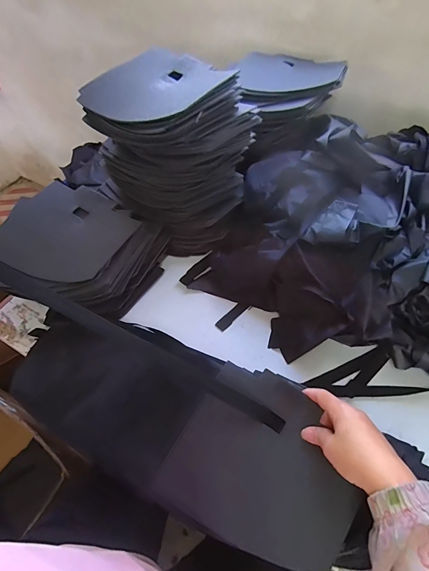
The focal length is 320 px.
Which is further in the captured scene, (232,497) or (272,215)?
(272,215)

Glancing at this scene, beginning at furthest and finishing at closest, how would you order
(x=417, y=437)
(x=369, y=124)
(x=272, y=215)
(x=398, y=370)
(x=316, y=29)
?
(x=369, y=124), (x=316, y=29), (x=272, y=215), (x=398, y=370), (x=417, y=437)

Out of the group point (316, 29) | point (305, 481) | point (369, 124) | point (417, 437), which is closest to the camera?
point (305, 481)

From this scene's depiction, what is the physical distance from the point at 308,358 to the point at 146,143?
1.436 feet

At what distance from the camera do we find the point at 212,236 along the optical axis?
652 mm

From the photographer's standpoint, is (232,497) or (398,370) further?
(398,370)

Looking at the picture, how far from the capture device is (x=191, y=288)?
2.086ft

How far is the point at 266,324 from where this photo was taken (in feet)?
1.920

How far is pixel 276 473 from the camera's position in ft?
1.359

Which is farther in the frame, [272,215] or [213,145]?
[272,215]

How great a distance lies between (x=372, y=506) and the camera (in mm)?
296

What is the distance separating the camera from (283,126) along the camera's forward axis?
63.1 centimetres

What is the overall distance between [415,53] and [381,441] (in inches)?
31.77

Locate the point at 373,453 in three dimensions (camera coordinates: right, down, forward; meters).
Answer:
(0.159, 0.169, 0.318)

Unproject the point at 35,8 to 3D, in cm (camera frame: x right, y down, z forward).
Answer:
(-58.5, -91.0, 104.3)

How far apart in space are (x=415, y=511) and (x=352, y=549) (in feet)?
0.483

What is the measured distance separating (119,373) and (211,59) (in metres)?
0.875

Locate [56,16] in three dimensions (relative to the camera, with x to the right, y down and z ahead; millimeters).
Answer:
(-520, -887, 1048)

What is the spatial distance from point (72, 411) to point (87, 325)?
13.8cm

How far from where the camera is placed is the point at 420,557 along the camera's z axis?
10.05 inches

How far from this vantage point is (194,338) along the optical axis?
0.572 m

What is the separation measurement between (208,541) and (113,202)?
0.597 metres

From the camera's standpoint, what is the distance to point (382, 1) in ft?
2.140
